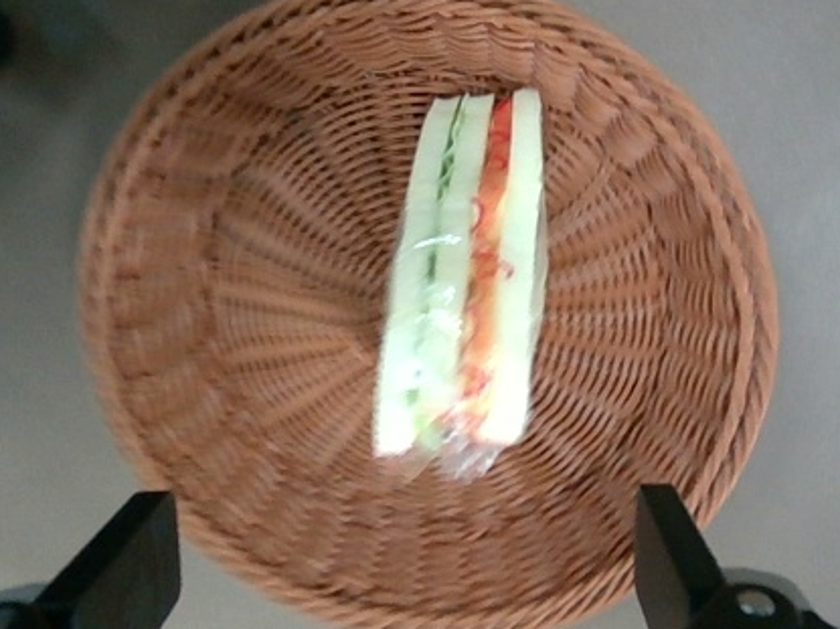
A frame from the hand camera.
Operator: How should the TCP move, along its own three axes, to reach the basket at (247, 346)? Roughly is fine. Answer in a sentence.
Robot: The TCP reaches the basket at (247, 346) after a tool-frame translation of 12 centimetres to the left, 4 centimetres down and 21 centimetres forward.
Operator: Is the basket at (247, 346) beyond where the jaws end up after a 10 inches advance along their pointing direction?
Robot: No
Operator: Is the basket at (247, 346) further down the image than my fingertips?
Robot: No.
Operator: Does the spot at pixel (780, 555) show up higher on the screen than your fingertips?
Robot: No.
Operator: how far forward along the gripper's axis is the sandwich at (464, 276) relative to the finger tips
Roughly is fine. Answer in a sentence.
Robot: In the gripper's forward direction, the gap from the tips to the sandwich at (464, 276) measures 11 centimetres.
